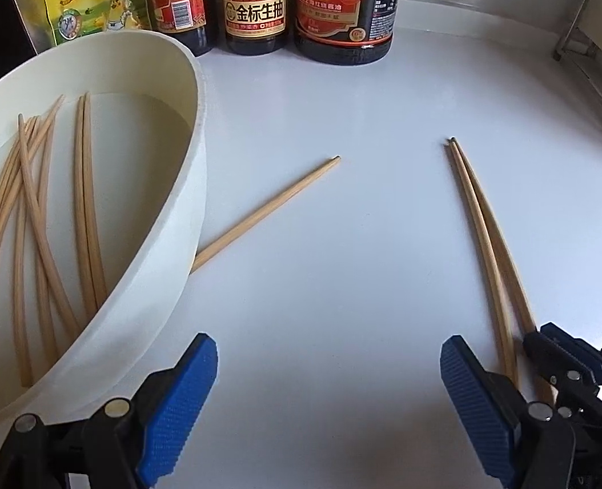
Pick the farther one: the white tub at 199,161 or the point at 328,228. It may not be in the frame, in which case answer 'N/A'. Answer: The point at 328,228
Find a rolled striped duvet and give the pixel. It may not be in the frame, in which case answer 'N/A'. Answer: N/A
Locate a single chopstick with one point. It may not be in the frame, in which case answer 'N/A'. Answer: 273,207
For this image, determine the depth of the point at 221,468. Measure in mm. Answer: 149 mm
